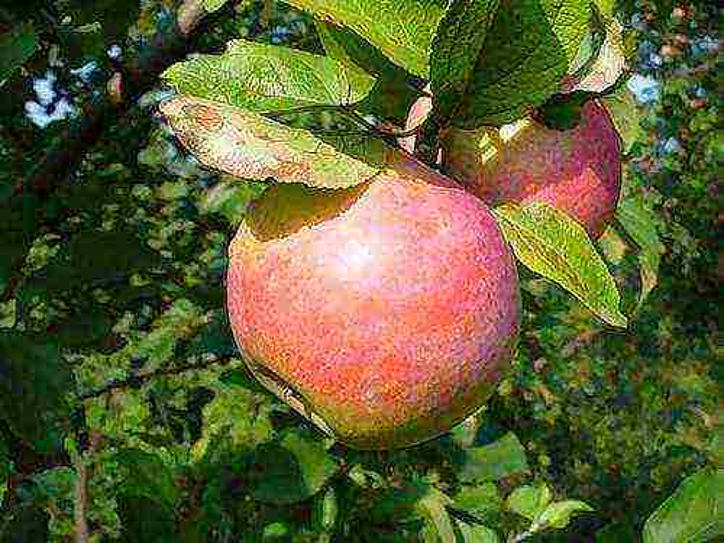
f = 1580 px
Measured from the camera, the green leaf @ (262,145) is thirty-nine centimetres away.
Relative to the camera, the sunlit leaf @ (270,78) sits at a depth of forty-one centimetres.
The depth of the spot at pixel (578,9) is thirty-nine centimetres.
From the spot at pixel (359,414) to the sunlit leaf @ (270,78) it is nine centimetres.
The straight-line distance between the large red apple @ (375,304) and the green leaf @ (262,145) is five centimetres.
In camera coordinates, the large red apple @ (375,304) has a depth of forty centimetres.
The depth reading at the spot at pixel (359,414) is forty-one centimetres.
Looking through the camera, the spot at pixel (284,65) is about forty-two centimetres away.
